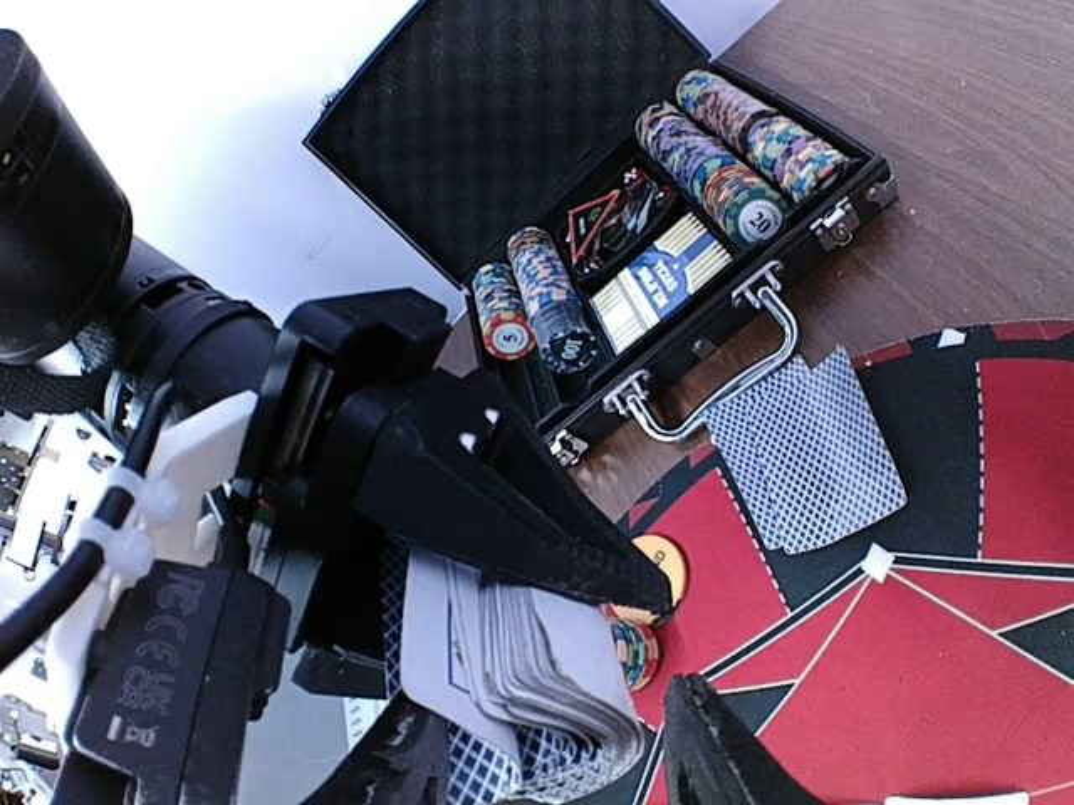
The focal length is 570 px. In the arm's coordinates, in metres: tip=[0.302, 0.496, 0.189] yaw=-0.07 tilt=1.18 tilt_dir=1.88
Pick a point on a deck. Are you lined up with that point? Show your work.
Deck: pixel (537, 671)
Spot straight below the gripper: (553, 704)
Offset right in the image ≈ 0.000 m
Offset up in the image ≈ 0.005 m
Image right, in the arm's axes = (cos(yaw), sin(yaw)) = (cos(-0.07), sin(-0.07)) = (0.998, -0.070)
Image up, in the arm's axes = (-sin(yaw), cos(yaw)) = (0.070, 0.998)
Move = offset right · image right + offset up · image up = 0.000 · (0.998, -0.070) + 0.005 · (0.070, 0.998) = (0.000, 0.005) m
Goal = tip + move = (0.302, 0.496) + (0.000, 0.005) = (0.302, 0.501) m
Length of the move = √(0.000² + 0.005²) = 0.005 m
Lined up (within 0.02 m)? 0.005 < 0.02, so yes
